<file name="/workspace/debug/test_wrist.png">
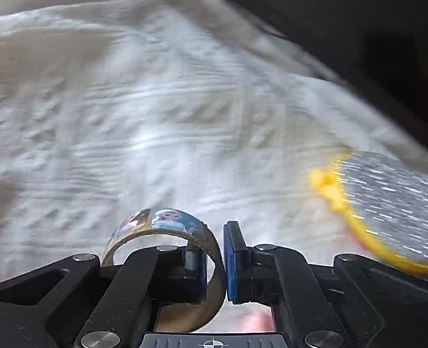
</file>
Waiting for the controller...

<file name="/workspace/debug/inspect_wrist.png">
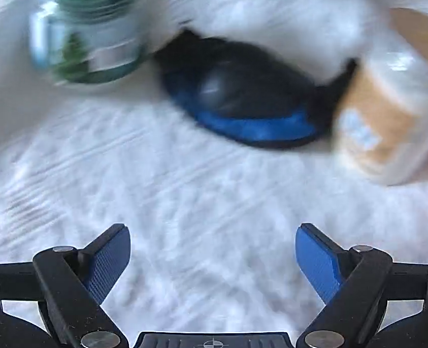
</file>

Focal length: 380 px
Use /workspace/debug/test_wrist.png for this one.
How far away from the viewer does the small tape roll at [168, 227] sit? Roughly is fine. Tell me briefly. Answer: Approximately 5 inches.
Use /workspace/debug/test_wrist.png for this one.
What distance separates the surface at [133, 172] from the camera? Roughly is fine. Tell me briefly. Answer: Estimated at 9 inches.
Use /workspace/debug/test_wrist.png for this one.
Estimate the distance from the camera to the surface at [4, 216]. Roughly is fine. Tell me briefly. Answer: It's 7 inches away.
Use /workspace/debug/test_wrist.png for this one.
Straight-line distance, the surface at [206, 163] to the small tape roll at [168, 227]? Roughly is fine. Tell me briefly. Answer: The distance is about 5 inches.
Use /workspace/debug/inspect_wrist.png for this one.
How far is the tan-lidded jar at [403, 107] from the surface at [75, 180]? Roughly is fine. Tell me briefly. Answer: They're about 8 inches apart.
